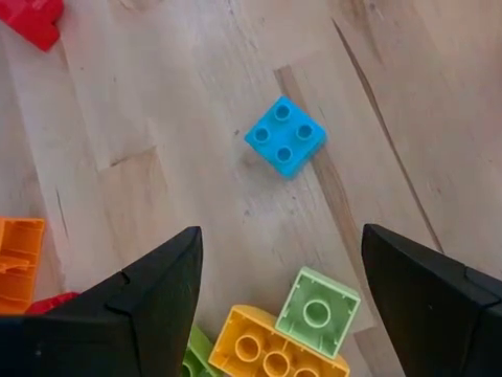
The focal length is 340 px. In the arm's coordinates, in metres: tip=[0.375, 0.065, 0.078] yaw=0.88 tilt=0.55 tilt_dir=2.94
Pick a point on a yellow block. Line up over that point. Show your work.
Yellow block: at (263, 351)
Where the gripper would land: (319, 238)
Gap right in the picture: about -0.026 m
Gap up in the picture: about -0.056 m
Picture right, in the arm's axes = (cos(yaw), sin(yaw)) = (cos(0.88), sin(0.88)) = (0.637, 0.771)
Picture up, in the arm's axes = (-sin(yaw), cos(yaw)) = (-0.771, 0.637)
Move = gap right * picture right + gap up * picture up = -0.026 * (0.637, 0.771) + (-0.056) * (-0.771, 0.637) = (0.027, -0.056) m
New position = tip + move = (0.375, 0.065) + (0.027, -0.056) = (0.402, 0.009) m
Distance to move = sqrt(0.027^2 + (-0.056)^2) = 0.062 m
Already lined up (within 0.02 m)? 0.062 >= 0.02, so no
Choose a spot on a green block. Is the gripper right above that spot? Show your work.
Green block: at (318, 308)
Where the gripper would land: (319, 238)
Gap right in the picture: about 0.002 m
Gap up in the picture: about -0.034 m
Picture right, in the arm's axes = (cos(yaw), sin(yaw)) = (cos(0.88), sin(0.88)) = (0.637, 0.771)
Picture up, in the arm's axes = (-sin(yaw), cos(yaw)) = (-0.771, 0.637)
Move = gap right * picture right + gap up * picture up = 0.002 * (0.637, 0.771) + (-0.034) * (-0.771, 0.637) = (0.027, -0.020) m
New position = tip + move = (0.375, 0.065) + (0.027, -0.020) = (0.402, 0.045) m
Distance to move = sqrt(0.027^2 + (-0.020)^2) = 0.034 m
Lined up (within 0.02 m)? 0.034 >= 0.02, so no
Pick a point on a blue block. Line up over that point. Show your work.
Blue block: at (285, 135)
Where the gripper would land: (319, 238)
Gap right in the picture: about -0.013 m
Gap up in the picture: about 0.054 m
Picture right, in the arm's axes = (cos(yaw), sin(yaw)) = (cos(0.88), sin(0.88)) = (0.637, 0.771)
Picture up, in the arm's axes = (-sin(yaw), cos(yaw)) = (-0.771, 0.637)
Move = gap right * picture right + gap up * picture up = -0.013 * (0.637, 0.771) + 0.054 * (-0.771, 0.637) = (-0.050, 0.024) m
New position = tip + move = (0.375, 0.065) + (-0.050, 0.024) = (0.325, 0.089) m
Distance to move = sqrt((-0.050)^2 + 0.024^2) = 0.055 m
Already lined up (within 0.02 m)? 0.055 >= 0.02, so no
